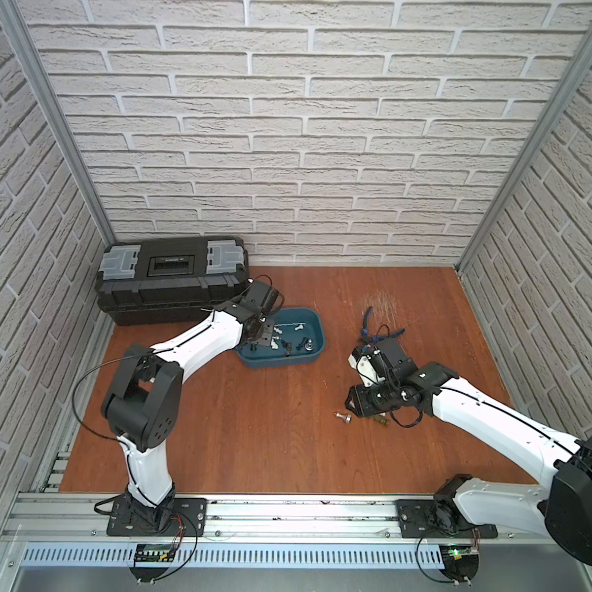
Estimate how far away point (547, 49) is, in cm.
77.3
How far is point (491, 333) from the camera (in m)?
1.113
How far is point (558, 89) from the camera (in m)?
0.820
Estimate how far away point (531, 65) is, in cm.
79.6
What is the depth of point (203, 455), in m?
0.840
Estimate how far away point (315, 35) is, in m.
0.752
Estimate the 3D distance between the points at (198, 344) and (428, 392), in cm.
37.6
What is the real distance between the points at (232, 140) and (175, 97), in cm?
16.4
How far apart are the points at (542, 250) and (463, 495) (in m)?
0.640
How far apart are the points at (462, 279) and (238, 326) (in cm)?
97.0
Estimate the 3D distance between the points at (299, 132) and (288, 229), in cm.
31.2
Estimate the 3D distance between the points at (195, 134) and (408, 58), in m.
0.527
